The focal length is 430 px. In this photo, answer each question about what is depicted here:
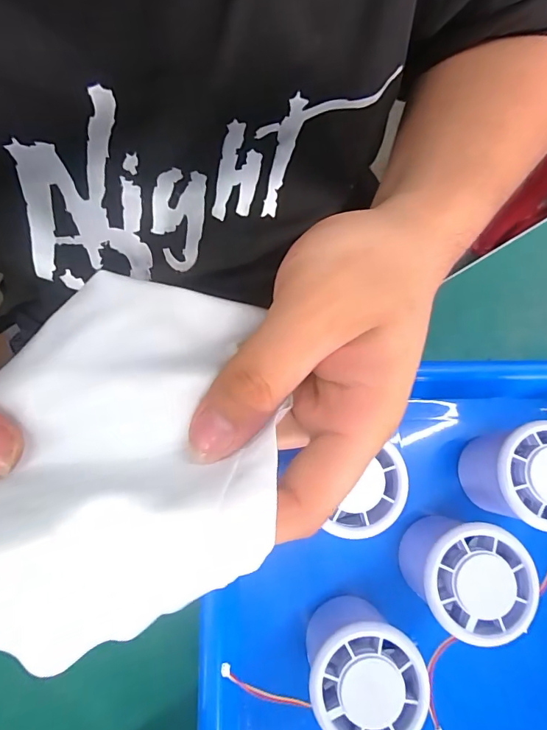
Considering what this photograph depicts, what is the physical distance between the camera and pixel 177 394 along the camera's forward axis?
0.514ft

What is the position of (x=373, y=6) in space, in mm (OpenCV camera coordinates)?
(45, -159, 192)

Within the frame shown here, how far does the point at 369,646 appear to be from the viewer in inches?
8.03

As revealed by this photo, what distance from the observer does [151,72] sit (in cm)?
20.9

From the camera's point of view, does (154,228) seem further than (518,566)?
Yes

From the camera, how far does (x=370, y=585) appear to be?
257mm

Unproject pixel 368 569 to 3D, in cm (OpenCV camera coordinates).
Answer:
(5.9, 12.8, 26.3)

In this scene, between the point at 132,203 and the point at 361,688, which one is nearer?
the point at 361,688

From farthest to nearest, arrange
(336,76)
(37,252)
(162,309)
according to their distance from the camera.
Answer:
(37,252) → (336,76) → (162,309)

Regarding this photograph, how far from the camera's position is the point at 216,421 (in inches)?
5.74

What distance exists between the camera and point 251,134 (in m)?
0.250

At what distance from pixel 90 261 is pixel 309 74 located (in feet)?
0.563

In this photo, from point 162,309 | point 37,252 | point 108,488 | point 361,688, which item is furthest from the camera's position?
point 37,252

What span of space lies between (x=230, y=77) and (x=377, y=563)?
0.286 m

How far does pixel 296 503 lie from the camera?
0.431 feet

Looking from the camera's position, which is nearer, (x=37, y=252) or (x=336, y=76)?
(x=336, y=76)

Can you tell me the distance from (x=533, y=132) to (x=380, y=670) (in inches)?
11.21

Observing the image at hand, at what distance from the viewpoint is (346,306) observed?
140 mm

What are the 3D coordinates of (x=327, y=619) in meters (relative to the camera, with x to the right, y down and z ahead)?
(0.032, 0.149, 0.246)

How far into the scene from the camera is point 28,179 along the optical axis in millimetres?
243

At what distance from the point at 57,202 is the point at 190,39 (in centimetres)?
12.4

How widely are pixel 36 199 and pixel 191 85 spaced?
0.114 meters

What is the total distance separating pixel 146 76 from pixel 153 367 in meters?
0.151
